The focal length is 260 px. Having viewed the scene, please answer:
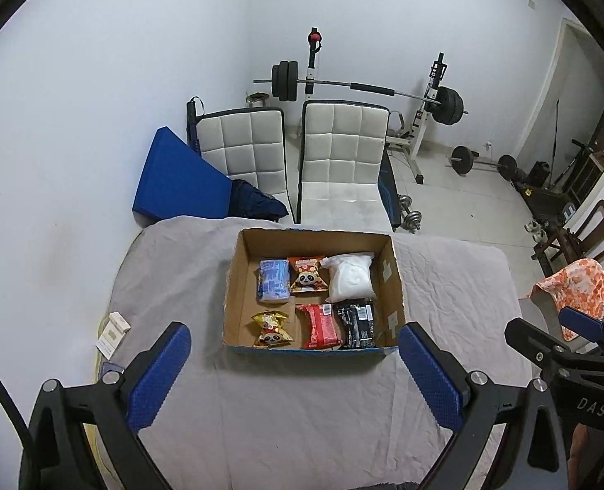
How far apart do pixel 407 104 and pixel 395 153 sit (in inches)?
19.38

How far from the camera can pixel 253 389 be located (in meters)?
0.434

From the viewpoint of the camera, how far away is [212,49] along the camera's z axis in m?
0.895

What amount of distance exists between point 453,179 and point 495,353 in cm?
202.0

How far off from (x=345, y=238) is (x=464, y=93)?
2277mm

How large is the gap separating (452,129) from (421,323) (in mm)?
2383

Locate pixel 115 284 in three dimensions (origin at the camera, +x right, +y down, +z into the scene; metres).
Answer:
(-0.468, 0.098, 0.512)

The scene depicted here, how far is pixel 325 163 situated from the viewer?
1.159 m

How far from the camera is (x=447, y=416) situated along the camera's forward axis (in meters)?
0.062

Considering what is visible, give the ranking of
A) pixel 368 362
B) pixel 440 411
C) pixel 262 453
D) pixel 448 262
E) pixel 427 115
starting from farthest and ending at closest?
pixel 427 115
pixel 448 262
pixel 368 362
pixel 262 453
pixel 440 411

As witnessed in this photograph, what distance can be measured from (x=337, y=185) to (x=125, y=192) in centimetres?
94.4

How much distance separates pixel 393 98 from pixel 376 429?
227.0cm

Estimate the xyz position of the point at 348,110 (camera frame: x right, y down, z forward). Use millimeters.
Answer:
(203, -580, 977)

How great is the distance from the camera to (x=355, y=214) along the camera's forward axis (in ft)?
3.672

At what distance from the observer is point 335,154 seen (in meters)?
1.127

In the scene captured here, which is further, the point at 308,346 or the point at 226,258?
the point at 226,258

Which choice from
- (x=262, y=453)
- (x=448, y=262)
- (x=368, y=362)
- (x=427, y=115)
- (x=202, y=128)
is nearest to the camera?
(x=262, y=453)

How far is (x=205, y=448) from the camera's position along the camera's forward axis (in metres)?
0.349

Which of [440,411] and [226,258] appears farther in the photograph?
[226,258]

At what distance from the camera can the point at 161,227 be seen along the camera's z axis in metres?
0.617

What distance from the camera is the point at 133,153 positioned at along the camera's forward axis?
1.834 feet

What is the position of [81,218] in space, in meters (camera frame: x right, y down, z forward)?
(-0.478, -0.061, 0.396)

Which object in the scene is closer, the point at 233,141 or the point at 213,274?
the point at 213,274
